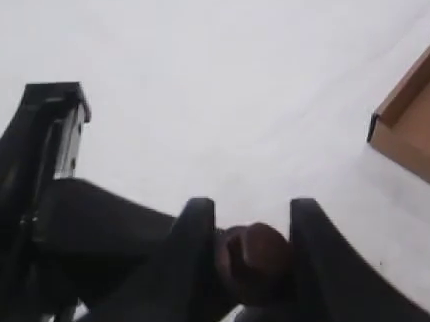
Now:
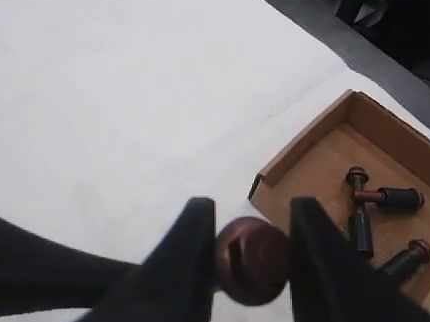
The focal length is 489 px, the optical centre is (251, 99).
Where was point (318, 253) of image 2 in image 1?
on the gripper
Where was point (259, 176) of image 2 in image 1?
[375, 116]
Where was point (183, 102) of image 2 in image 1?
[284, 56]
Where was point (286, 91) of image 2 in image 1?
[392, 25]
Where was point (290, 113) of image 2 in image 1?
[400, 48]
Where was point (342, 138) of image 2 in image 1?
out of view
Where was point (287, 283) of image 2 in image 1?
on the gripper
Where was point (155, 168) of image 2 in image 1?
[267, 126]
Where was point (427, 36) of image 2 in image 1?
out of view
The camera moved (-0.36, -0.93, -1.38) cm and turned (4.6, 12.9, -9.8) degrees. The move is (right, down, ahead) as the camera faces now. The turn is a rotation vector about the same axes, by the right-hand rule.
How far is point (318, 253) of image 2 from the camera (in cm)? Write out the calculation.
Same point in image 1: it moves with the camera, so can't triangulate
Depth ≈ 9.0 cm
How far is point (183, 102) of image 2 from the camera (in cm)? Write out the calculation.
Same point in image 1: (284, 56)
Lens distortion: small
Corrected for the turn = (284, 56) rotated by (-4.6, -12.9, 9.8) degrees = (177, 92)
Parallax in y = 92 - 102 = -10 px
Pixels from centre = 92 - 99 = -7 px
Depth = (focal length × move down - pixels from centre × move ahead) / parallax = (489 × (-0.93) - (-7) × (-1.38)) / (-10) = (-454.77 - 9.66) / (-10) = -464.43 / (-10) = 46.4 cm
